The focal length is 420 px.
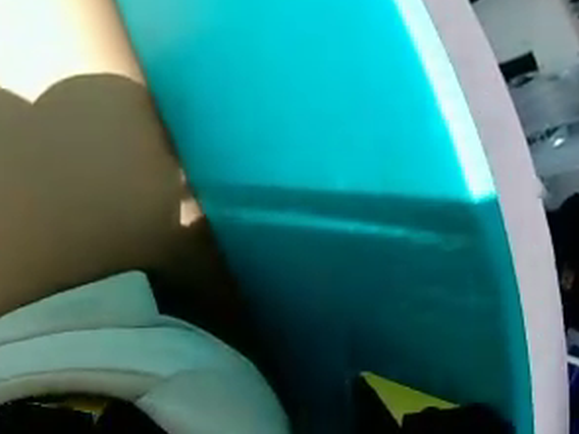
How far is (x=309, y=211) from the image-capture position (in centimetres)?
11.6

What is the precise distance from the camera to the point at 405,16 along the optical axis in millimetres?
67

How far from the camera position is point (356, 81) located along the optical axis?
0.08 metres

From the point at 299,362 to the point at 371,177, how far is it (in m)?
0.10

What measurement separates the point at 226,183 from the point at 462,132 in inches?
3.85

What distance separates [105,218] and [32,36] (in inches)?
3.65

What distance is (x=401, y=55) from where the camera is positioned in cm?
7.0

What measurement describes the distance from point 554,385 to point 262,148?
1.460 ft

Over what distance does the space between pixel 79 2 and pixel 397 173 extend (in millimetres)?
170

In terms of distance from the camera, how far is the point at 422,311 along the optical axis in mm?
93

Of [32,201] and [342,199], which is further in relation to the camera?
[32,201]

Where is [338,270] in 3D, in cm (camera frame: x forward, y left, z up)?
(11.5, -1.4, -1.5)

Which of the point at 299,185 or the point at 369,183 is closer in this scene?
the point at 369,183

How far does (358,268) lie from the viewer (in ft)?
0.35

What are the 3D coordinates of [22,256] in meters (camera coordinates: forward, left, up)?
(0.144, 0.109, -0.016)

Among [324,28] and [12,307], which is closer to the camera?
[324,28]

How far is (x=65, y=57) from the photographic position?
6.15 inches

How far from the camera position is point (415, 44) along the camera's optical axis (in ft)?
0.22

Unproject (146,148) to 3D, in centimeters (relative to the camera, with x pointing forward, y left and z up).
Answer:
(17.3, 6.3, 3.1)

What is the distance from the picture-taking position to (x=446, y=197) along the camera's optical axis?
0.08 meters

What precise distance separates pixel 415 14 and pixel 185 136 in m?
0.12

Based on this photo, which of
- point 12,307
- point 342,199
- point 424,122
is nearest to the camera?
point 424,122

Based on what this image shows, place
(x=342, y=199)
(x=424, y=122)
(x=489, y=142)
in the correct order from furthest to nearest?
(x=489, y=142)
(x=342, y=199)
(x=424, y=122)
